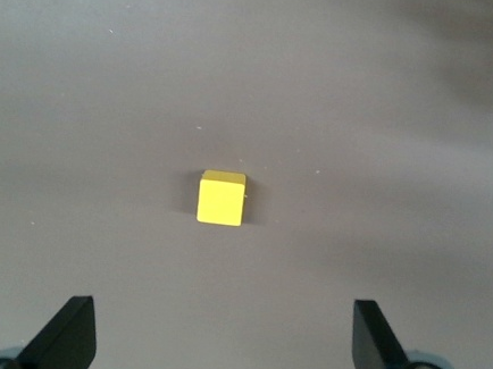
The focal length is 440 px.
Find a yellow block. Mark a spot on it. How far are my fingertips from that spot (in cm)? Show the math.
Where the fingertips would meet: at (228, 310), depth ~ 16.4 cm
Yellow block: at (220, 187), depth ~ 48.6 cm
Forward = object depth - fingertip depth = 48.6 - 16.4 = 32.2 cm
Right of the fingertips ~ -2.9 cm
Down from the fingertips ~ -1.9 cm
Total distance = sqrt(forward**2 + right**2 + down**2) = sqrt(32.2**2 + (-2.9)**2 + (-1.9)**2) = 32.4 cm
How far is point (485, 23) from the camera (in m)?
0.488
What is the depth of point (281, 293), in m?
0.561
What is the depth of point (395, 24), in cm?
49.2
